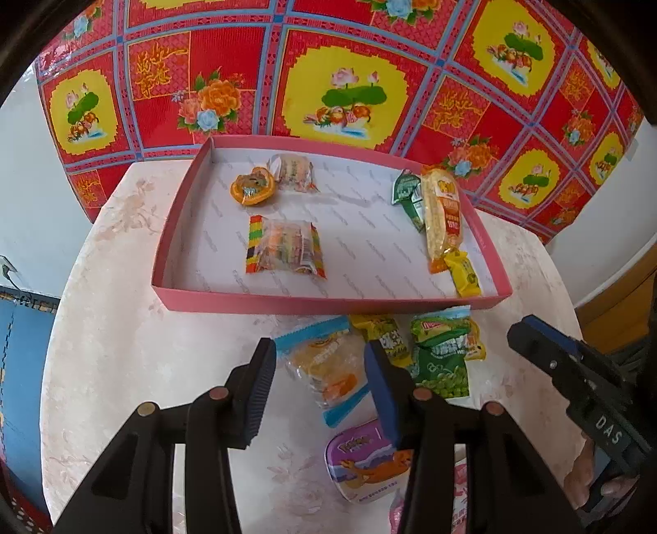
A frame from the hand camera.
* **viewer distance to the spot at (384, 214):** 23.3 centimeters
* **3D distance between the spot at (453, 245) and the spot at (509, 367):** 13.0 centimeters
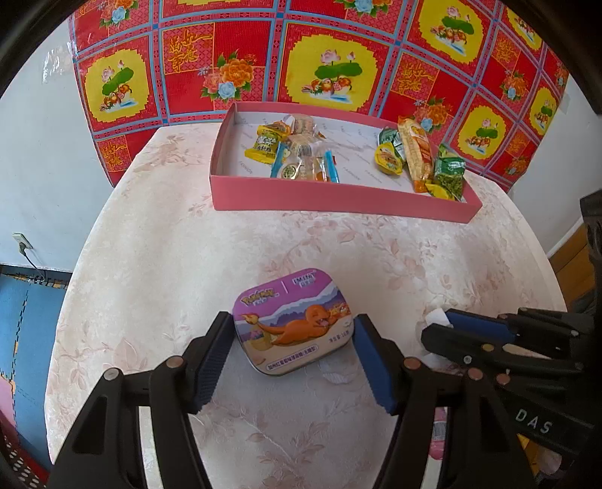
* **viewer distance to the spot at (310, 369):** 12.0 centimeters
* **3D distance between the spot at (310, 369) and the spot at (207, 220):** 12.8 centimeters
